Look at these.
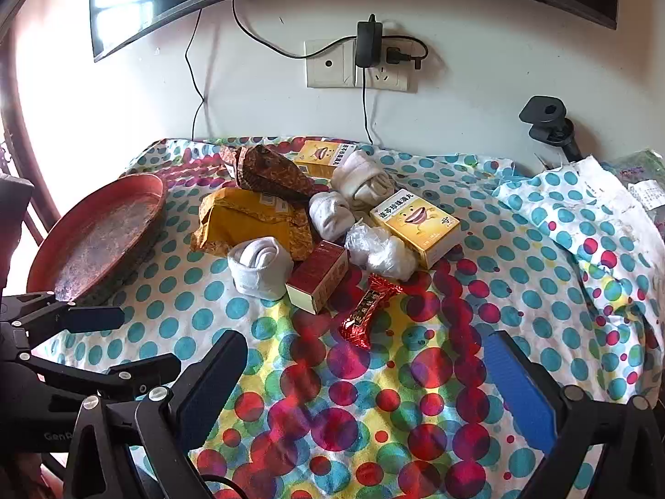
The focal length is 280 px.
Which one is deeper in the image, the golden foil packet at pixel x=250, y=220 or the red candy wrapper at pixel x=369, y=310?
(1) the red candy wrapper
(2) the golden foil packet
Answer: (2)
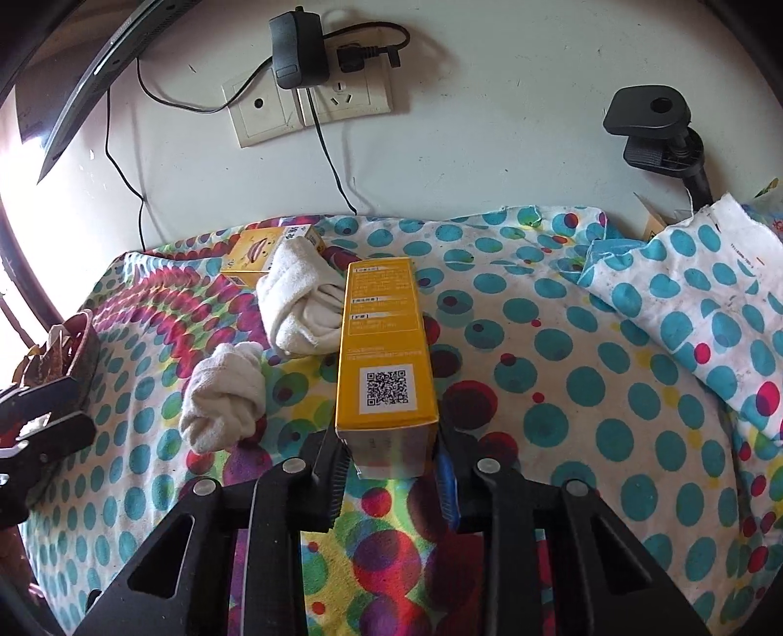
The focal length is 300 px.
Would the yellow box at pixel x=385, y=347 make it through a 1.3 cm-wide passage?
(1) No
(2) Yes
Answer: (1)
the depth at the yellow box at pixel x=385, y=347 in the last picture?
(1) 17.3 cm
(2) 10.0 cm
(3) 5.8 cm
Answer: (2)
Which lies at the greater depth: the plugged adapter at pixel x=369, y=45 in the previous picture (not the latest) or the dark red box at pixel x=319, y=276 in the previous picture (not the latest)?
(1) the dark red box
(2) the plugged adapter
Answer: (2)
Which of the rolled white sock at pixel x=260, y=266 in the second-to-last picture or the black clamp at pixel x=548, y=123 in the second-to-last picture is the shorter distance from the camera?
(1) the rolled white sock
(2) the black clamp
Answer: (1)
